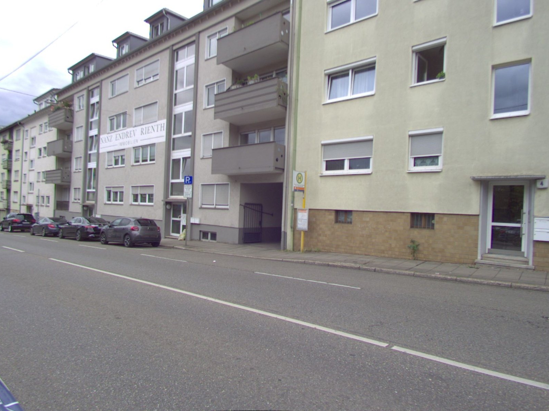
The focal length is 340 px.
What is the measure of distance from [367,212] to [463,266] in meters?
3.58

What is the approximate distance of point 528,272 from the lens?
32.2 ft

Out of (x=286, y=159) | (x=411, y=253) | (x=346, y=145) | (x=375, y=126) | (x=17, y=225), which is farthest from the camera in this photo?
(x=17, y=225)

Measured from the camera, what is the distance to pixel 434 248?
11.5 meters

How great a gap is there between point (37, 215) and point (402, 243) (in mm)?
34472

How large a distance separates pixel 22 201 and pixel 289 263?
4242cm

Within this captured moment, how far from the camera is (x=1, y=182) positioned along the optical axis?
47.8 metres

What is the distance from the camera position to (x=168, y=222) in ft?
69.9

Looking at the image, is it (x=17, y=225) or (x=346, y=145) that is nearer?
(x=346, y=145)

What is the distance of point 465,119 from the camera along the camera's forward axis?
11.1 meters

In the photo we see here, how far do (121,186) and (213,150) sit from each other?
10.3m

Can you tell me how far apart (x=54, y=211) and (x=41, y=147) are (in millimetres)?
8618

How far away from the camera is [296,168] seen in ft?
49.1

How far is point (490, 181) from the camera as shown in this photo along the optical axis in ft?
35.7

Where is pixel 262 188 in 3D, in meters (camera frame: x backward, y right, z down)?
(-18.52, -0.68, -0.89)

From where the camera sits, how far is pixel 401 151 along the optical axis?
12.2 meters

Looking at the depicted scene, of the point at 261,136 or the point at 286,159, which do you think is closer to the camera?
the point at 286,159

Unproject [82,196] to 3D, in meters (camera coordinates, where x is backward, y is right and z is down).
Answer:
(-29.16, -16.88, -0.77)

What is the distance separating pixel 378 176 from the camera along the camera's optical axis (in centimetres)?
1271

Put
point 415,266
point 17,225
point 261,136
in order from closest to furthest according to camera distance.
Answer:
point 415,266
point 261,136
point 17,225

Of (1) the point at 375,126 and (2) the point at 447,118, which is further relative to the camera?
(1) the point at 375,126

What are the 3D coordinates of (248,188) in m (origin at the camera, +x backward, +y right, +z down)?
(-17.70, -1.33, -0.86)

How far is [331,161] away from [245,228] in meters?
5.71
